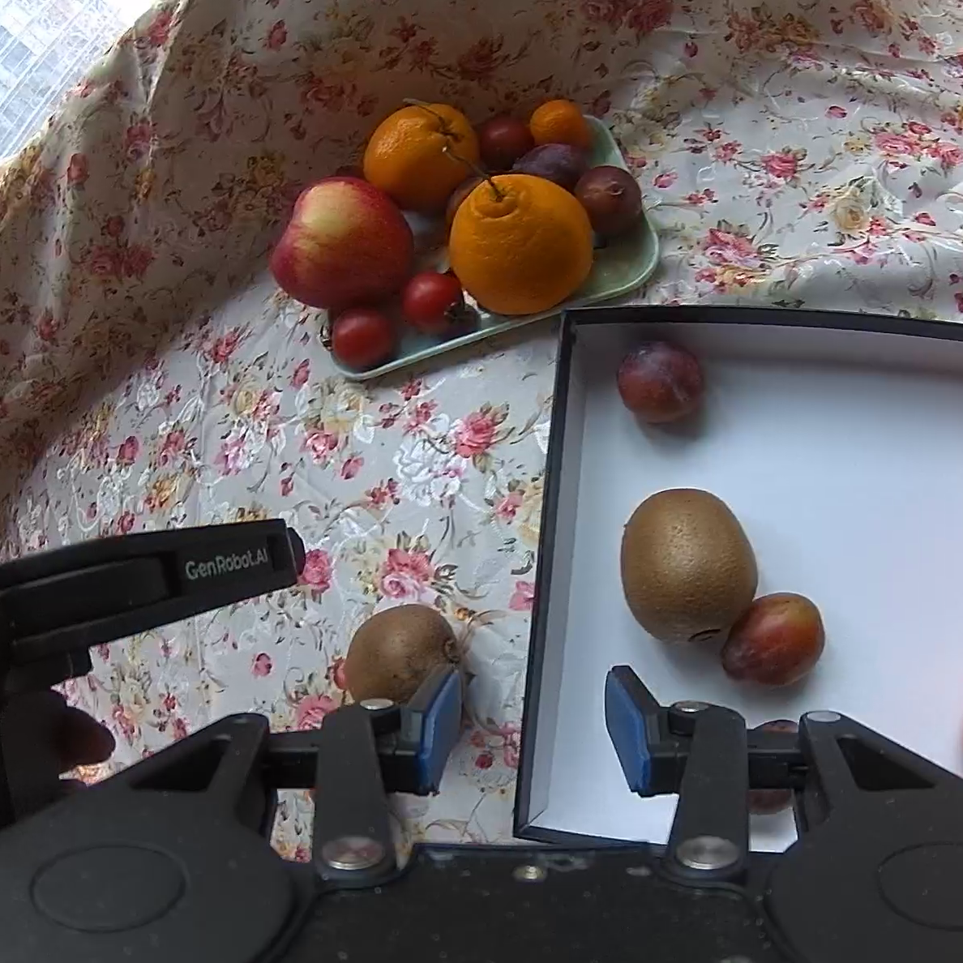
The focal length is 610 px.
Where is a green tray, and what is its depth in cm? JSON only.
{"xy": [622, 265], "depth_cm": 28.6}
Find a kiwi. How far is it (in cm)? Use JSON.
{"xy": [686, 550], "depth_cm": 20.7}
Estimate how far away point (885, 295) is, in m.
0.238
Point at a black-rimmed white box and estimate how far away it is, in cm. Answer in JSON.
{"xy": [870, 447], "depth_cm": 23.5}
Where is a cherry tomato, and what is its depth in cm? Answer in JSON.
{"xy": [361, 342], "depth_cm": 29.7}
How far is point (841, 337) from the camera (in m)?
0.225
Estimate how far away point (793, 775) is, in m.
0.084
